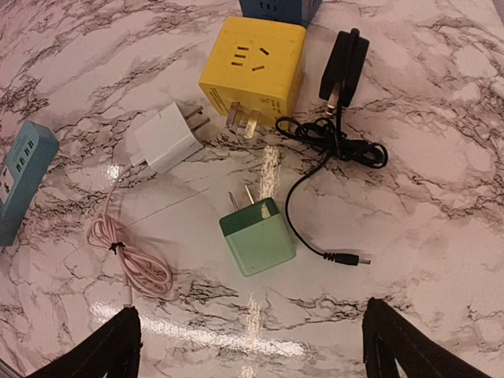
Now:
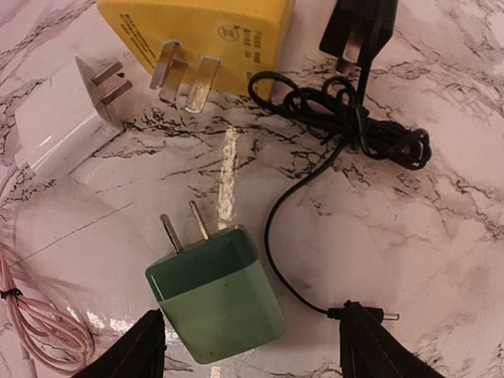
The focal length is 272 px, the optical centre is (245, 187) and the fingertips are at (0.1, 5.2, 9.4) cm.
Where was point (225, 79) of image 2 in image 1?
[264, 118]
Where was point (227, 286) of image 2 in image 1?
[263, 225]
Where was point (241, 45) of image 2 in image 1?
[270, 105]
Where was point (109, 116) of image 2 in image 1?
[197, 138]
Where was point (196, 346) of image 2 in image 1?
[244, 262]
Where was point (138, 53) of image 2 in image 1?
[214, 103]
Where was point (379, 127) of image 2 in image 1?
[350, 144]
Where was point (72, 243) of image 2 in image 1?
[165, 213]
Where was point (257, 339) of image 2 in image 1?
[278, 259]
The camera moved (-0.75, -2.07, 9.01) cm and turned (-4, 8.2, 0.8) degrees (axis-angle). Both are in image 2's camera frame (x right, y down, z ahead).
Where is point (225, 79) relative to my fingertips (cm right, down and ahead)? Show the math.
Same point in image 1: (264, 118)
Lens distortion: too large to triangulate
Depth: about 10.3 cm
Right of the camera: about -0.8 cm
Down from the camera: about -4.3 cm
Offset = (right, down, depth) - fingertips = (-0.8, -4.3, 10.3) - (0.1, 5.2, 9.4) = (-0.9, -9.5, 0.9) cm
Would closing now pinch that exact spot? no
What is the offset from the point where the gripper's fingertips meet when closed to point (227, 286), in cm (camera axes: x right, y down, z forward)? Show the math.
Same point in image 1: (263, 225)
Lens distortion: small
Without the rotation = (263, 225) rotated by (4, -8.2, -0.8) degrees = (224, 206)
Shift in y = 206 - 286 = -80 px
Pixels from centre = 206 - 187 = 19 px
Depth = (focal length * move down - pixels from centre * move ahead) / shift = (272 * (-2.07) - 19 * 9.01) / (-80) = (-563.04 - 171.19) / (-80) = -734.23 / (-80) = 9.2 cm
Right of the camera: about -0.6 cm
Down from the camera: about 3.5 cm
Offset = (right, down, depth) - fingertips = (-0.6, 3.5, 9.2) - (0.1, 5.2, 9.4) = (-0.7, -1.7, -0.2) cm
Would closing now pinch that exact spot? maybe
